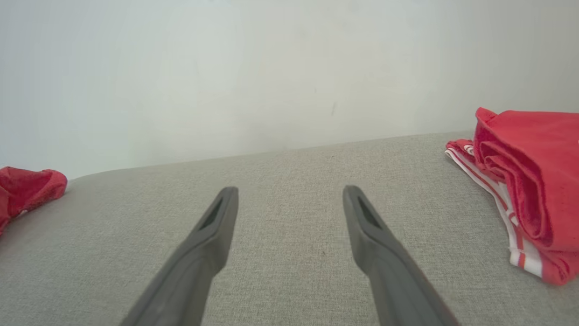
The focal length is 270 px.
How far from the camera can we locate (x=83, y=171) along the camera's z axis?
2.476ft

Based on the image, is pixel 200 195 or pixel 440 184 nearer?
pixel 440 184

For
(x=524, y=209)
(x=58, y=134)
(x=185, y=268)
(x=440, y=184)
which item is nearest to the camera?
(x=185, y=268)

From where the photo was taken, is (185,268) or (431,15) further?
(431,15)

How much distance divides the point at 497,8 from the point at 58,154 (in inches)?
41.50

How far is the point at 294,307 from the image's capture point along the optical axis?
0.166 meters

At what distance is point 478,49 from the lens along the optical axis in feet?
1.406

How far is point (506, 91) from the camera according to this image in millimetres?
444

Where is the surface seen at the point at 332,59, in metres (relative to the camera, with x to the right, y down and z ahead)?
(0.077, -0.187, 0.487)

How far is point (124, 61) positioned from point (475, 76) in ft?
2.241

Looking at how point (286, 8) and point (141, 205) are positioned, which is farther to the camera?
point (286, 8)

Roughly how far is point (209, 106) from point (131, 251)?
0.391m

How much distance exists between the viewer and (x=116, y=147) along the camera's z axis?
0.687 metres

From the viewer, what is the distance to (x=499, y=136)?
20.4 centimetres

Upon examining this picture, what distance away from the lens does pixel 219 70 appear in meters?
0.539

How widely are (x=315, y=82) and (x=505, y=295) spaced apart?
44.4 centimetres

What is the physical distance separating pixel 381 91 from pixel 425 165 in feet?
0.835

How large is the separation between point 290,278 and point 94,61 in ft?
2.163

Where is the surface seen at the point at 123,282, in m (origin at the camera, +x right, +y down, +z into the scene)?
(-0.141, 0.101, 0.215)

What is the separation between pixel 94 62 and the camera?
591 millimetres

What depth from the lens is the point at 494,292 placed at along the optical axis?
0.473 feet

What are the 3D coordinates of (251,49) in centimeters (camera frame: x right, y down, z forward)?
(-7.0, -21.1, 50.9)

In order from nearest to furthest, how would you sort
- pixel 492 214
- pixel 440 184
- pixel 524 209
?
pixel 524 209 → pixel 492 214 → pixel 440 184
